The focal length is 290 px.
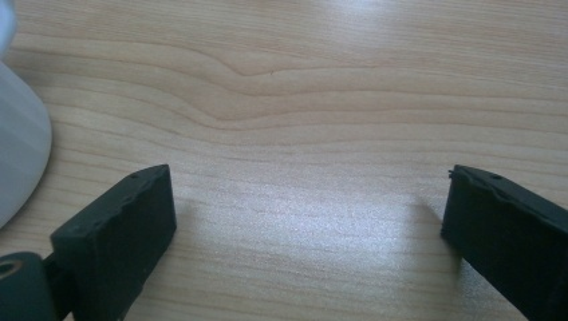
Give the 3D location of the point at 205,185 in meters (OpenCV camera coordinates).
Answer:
(-0.029, 0.009, 0.107)

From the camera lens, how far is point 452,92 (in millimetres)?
126

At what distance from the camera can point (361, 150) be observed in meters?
0.113

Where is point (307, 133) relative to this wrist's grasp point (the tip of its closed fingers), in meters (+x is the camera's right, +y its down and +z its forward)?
(0.001, -0.017, 0.004)

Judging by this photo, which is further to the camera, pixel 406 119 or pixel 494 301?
pixel 406 119

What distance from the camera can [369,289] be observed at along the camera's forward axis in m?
0.091

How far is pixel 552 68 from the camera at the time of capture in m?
0.132

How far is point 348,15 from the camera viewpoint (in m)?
0.147

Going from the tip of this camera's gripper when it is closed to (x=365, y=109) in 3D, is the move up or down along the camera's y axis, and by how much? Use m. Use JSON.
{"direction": "up", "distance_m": 0.028}

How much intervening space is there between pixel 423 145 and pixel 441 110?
2.0 cm

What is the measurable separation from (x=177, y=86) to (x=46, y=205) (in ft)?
0.218

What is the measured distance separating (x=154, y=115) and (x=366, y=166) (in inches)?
3.46

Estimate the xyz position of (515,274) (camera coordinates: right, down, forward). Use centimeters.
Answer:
(5.3, 2.6, 6.6)

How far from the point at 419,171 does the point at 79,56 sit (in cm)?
15.8

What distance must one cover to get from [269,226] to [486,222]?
62 mm

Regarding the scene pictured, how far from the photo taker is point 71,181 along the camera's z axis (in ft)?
0.353

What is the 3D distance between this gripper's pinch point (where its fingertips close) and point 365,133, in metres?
0.030

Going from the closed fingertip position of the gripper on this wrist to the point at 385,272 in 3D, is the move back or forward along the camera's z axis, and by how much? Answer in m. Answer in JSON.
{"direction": "back", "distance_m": 0.019}

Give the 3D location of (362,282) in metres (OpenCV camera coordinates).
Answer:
(0.025, 0.039, 0.092)

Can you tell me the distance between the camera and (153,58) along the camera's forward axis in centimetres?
13.4

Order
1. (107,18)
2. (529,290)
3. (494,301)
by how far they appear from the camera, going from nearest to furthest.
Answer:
(529,290), (494,301), (107,18)

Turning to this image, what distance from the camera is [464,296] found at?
0.090 m

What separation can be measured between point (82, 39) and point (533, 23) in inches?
8.76

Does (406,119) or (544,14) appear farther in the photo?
(544,14)

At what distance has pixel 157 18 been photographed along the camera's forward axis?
147 mm

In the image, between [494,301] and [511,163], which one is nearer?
[494,301]

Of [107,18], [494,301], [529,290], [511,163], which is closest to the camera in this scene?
[529,290]
